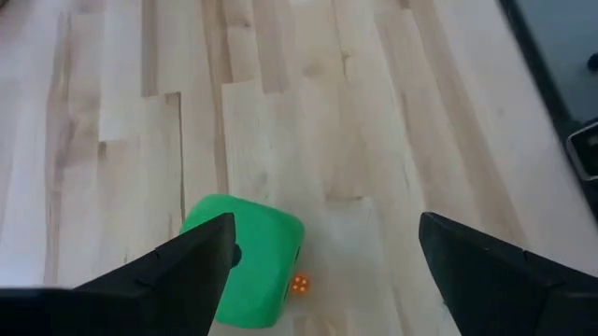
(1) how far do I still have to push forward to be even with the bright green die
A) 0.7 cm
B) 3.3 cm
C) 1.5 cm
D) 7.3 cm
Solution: D
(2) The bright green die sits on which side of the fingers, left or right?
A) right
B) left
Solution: B
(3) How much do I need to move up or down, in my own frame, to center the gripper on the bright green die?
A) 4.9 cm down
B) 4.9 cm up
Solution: A
